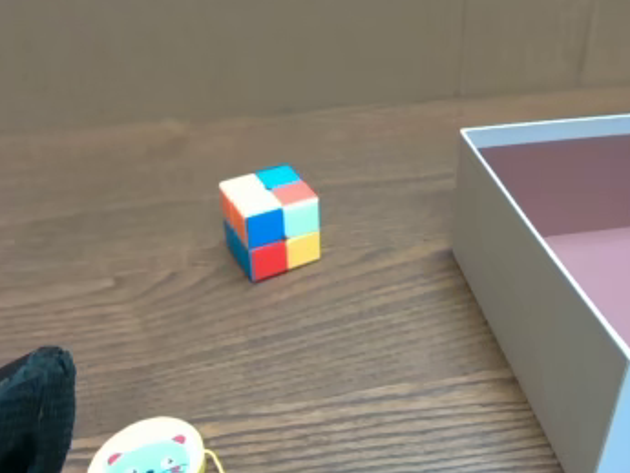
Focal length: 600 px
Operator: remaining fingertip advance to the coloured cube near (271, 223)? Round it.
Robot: approximately 24 cm
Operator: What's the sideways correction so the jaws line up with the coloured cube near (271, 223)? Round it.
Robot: left 6 cm
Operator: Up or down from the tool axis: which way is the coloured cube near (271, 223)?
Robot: down
